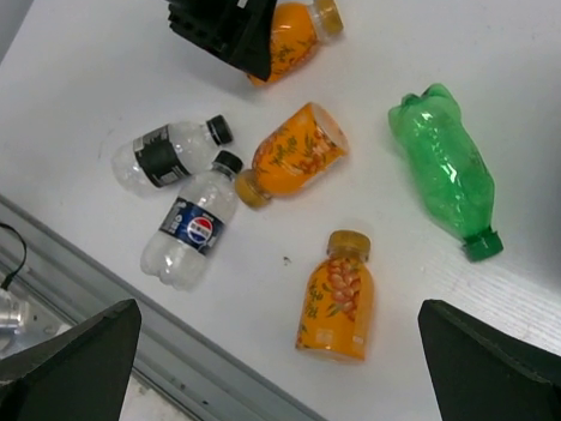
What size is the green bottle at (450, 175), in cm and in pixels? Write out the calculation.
Real size ≈ 15.6 cm
Opposite edges: (414, 95), (488, 257)
Apparent size = √((488 − 414)² + (257 − 95)²) = 178 px
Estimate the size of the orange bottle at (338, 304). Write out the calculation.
Real size ≈ 11.7 cm
Opposite edges: (328, 357), (353, 231)
Apparent size = √((353 − 328)² + (357 − 231)²) = 128 px
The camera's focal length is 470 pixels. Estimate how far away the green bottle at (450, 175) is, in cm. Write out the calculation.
Distance from the camera = focal length × real size ÷ apparent size = 470 × 15.6 ÷ 178 = 41.2 cm
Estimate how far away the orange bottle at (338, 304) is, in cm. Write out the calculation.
Distance from the camera = focal length × real size ÷ apparent size = 470 × 11.7 ÷ 128 = 43.0 cm
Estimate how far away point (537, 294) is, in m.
0.406
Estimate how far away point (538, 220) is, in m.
0.416
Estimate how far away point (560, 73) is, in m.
0.432
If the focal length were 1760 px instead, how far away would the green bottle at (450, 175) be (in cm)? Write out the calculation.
Distance from the camera = focal length × real size ÷ apparent size = 1760 × 15.6 ÷ 178 = 154.2 cm
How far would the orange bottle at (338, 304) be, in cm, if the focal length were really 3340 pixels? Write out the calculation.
Distance from the camera = focal length × real size ÷ apparent size = 3340 × 11.7 ÷ 128 = 305.3 cm
